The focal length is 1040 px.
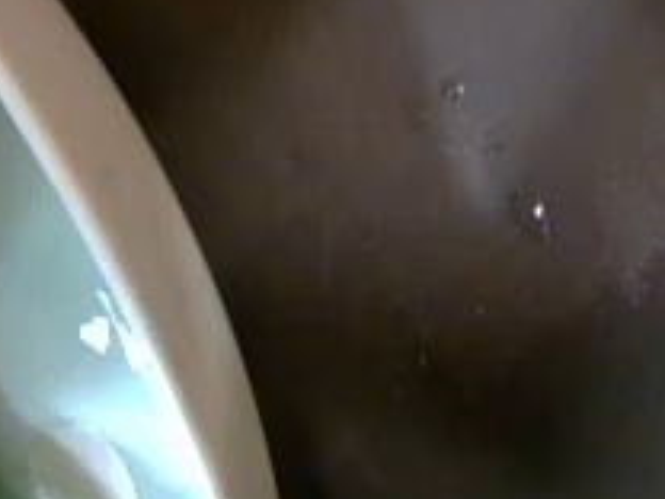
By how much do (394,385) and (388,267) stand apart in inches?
0.42

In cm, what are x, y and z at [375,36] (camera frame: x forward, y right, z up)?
(7.6, 0.3, 1.6)

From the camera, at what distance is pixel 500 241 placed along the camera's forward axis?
0.078 metres

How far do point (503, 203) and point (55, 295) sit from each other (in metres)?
0.038

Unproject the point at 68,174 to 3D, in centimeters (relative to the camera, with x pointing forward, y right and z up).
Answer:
(7.2, -1.9, 0.5)

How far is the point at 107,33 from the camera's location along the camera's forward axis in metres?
0.084

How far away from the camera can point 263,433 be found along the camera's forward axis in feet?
0.297

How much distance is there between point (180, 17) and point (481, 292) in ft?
0.104

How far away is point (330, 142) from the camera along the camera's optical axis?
3.17 inches

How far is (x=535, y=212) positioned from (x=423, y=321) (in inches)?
0.53

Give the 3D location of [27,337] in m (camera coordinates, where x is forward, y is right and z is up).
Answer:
(0.089, -0.027, -0.008)

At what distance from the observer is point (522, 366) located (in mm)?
82

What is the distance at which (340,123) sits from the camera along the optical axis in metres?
0.079

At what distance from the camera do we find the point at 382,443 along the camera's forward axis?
90mm

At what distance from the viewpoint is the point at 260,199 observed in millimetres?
85

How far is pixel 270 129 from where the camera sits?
82mm

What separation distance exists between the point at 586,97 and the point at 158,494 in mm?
50

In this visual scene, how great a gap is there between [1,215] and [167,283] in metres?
0.016
